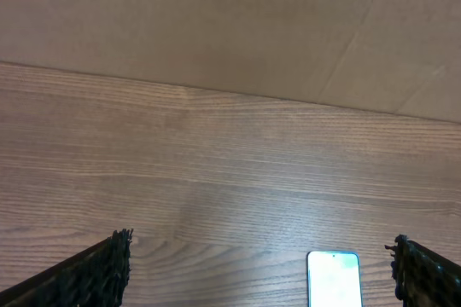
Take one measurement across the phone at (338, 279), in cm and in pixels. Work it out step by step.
Actual span ≈ 7.4 cm
Endpoints: (308, 279), (359, 279)
Span in pixels = 359 − 308 = 51 px
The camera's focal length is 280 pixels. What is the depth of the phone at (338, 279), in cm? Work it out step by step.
Depth = focal length × actual span ÷ span in pixels = 280 × 7.4 ÷ 51 = 40.6 cm
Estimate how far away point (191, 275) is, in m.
0.379
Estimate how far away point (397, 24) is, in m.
0.331
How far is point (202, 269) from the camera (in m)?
0.383
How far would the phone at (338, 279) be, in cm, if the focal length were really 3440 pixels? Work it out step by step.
Depth = focal length × actual span ÷ span in pixels = 3440 × 7.4 ÷ 51 = 499.1 cm
